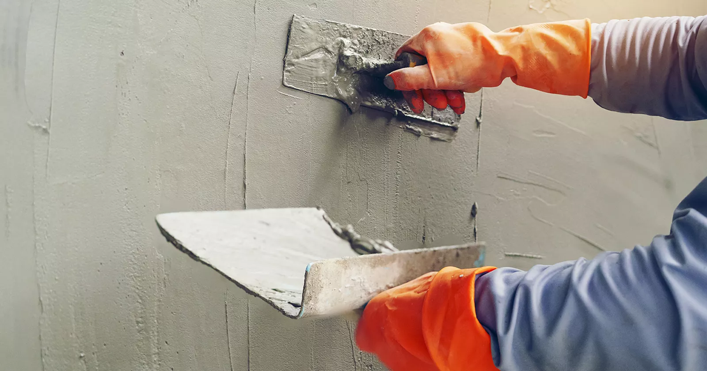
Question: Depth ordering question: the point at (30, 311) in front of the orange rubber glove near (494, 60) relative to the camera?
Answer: yes

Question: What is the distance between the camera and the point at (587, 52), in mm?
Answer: around 613 mm

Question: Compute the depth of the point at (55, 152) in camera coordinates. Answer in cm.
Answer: around 52.2 cm

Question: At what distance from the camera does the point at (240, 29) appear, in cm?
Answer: around 60.9 cm

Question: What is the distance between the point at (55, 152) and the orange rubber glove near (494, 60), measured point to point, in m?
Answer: around 0.500 m

